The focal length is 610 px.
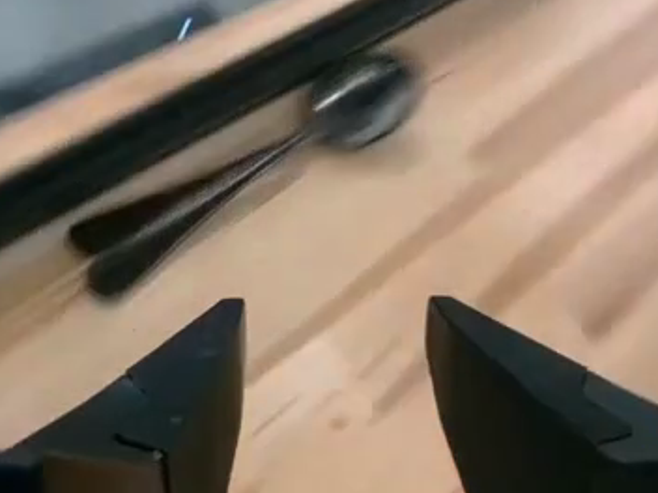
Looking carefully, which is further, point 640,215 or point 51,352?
point 640,215

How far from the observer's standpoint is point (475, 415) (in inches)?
3.47

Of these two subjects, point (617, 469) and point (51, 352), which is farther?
point (51, 352)

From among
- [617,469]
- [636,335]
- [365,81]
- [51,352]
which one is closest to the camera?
[617,469]

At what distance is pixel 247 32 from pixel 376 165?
0.08m

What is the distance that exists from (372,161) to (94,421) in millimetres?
232

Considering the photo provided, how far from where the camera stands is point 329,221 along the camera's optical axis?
267 mm

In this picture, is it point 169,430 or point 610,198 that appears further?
point 610,198

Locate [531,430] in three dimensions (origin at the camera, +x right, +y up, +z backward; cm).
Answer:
(2.4, -2.1, -7.3)

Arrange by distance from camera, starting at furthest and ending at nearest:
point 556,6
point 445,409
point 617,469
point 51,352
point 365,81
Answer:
1. point 556,6
2. point 365,81
3. point 51,352
4. point 445,409
5. point 617,469

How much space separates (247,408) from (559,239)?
17.7 cm

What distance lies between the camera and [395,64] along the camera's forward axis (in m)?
0.28

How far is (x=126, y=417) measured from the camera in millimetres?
63

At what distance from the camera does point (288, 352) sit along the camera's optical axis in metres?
0.25

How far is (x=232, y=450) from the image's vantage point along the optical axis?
0.09 meters

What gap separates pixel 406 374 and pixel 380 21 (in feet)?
0.56

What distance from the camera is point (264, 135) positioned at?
266 millimetres

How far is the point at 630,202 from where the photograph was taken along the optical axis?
33.4 cm

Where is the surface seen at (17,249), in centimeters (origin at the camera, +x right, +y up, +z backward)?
(-11.6, -0.1, -21.8)

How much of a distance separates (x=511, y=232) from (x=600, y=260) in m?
0.05

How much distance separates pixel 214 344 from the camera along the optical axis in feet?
0.28

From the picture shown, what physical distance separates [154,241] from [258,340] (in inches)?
2.26

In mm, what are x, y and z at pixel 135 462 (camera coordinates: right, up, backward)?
(-17, -19, -52)
